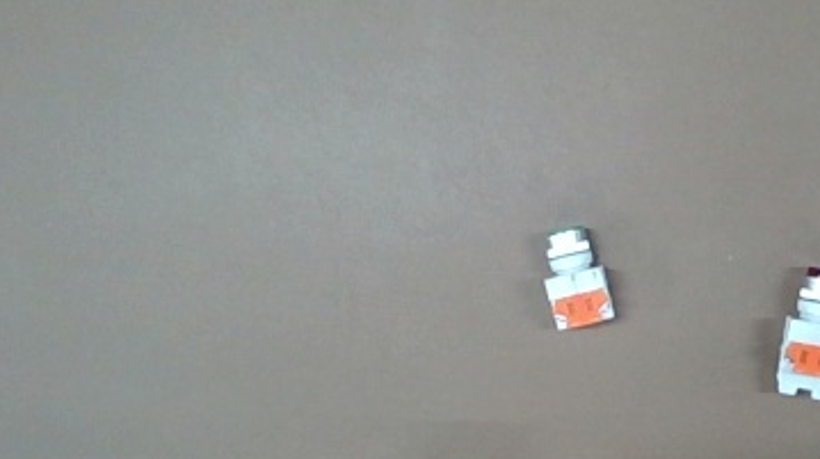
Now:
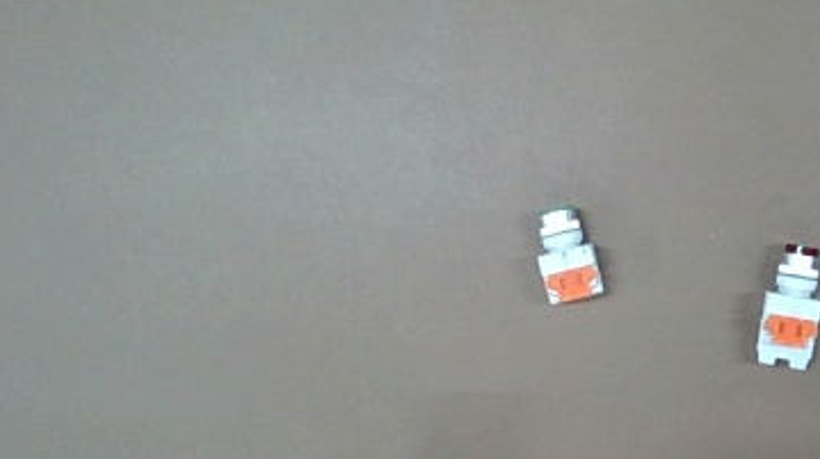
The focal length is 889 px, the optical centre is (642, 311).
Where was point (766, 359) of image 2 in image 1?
[786, 389]
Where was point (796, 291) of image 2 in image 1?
[818, 317]
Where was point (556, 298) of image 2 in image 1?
[564, 323]
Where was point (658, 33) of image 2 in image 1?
[674, 43]
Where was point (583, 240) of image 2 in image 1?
[593, 263]
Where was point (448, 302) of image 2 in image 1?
[450, 327]
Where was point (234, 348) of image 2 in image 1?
[222, 374]
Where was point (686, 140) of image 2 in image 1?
[702, 156]
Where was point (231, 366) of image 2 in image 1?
[219, 393]
